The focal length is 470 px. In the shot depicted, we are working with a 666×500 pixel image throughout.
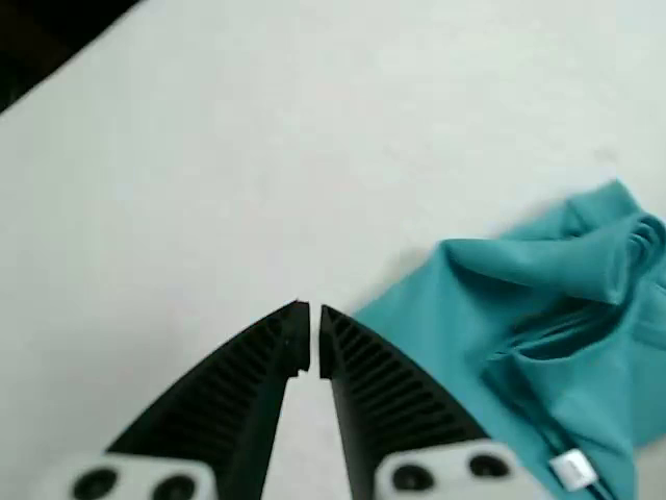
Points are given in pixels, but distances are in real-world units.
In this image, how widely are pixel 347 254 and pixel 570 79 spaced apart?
0.158m

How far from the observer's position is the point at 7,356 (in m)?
0.283

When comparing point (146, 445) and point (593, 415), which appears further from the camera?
point (593, 415)

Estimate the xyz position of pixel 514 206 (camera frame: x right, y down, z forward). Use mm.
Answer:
(99, -24, 255)

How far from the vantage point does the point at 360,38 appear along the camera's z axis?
0.283 m

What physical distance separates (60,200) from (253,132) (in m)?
0.129

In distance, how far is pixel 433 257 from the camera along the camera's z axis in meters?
0.249

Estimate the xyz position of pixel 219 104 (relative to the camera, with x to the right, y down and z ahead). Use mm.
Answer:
(-70, -89, 289)

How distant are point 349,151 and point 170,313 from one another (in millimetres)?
140

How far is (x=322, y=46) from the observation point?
0.936 ft

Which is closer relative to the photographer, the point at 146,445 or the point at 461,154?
the point at 146,445

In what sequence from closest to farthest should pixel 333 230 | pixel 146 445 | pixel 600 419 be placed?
pixel 146 445
pixel 600 419
pixel 333 230

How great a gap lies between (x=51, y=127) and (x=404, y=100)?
22.5cm

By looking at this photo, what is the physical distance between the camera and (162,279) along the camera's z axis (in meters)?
0.277

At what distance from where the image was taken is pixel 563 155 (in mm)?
256

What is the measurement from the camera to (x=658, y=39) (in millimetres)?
259

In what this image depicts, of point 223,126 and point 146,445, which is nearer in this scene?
point 146,445

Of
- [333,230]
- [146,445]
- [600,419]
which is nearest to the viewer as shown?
[146,445]

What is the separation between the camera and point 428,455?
75mm

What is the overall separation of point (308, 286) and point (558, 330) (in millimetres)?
130

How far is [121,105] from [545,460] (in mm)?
314

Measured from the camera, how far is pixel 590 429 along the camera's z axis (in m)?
0.218

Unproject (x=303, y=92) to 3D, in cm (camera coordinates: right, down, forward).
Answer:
(-1.8, -9.5, 28.3)
